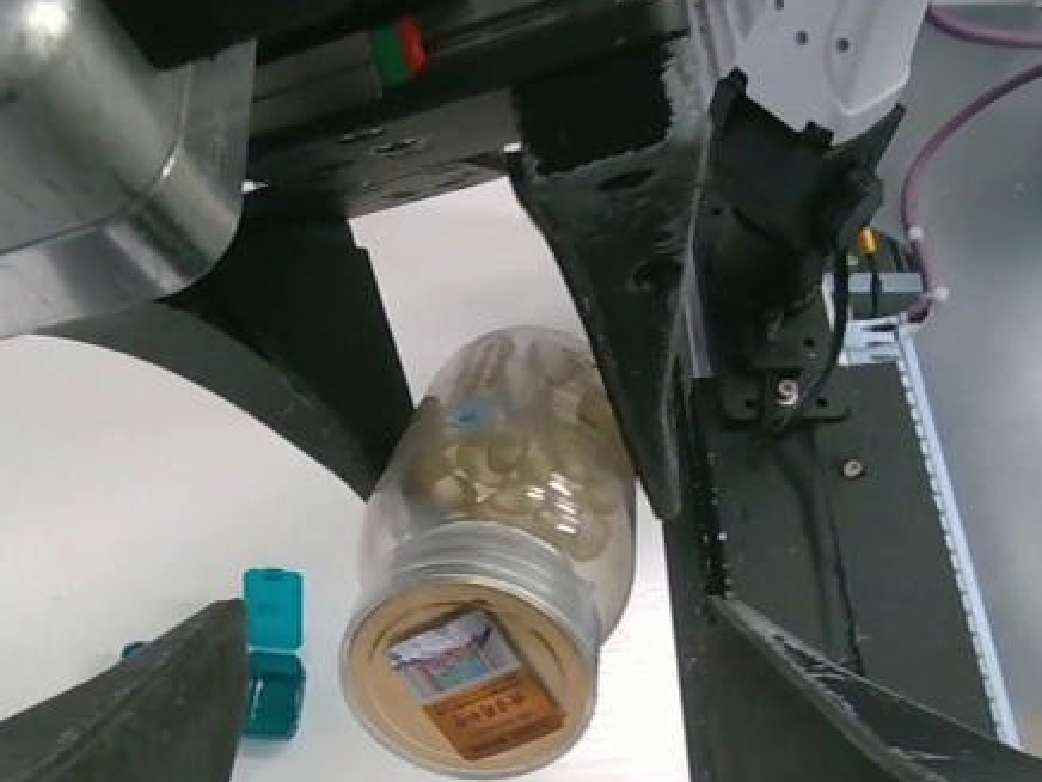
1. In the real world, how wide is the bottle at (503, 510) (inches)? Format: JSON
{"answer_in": 2.0}
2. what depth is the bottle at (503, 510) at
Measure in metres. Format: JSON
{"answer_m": 0.157}
